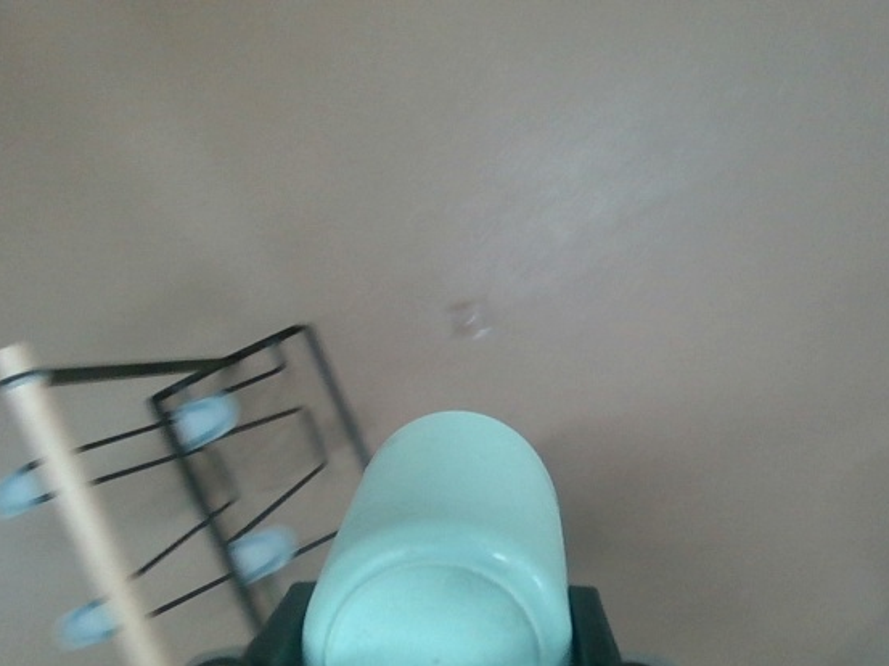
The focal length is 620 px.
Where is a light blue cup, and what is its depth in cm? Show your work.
Pixel: (438, 626)
Opposite edges: (314, 592), (566, 592)
Apparent size = 566 - 314 = 252 px
True size ≈ 5.1 cm
Depth = focal length × true size / apparent size = 620 × 5.1 / 252 = 12.5 cm
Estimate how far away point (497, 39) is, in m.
0.393
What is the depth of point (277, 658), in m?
0.121
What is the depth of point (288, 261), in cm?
42.7
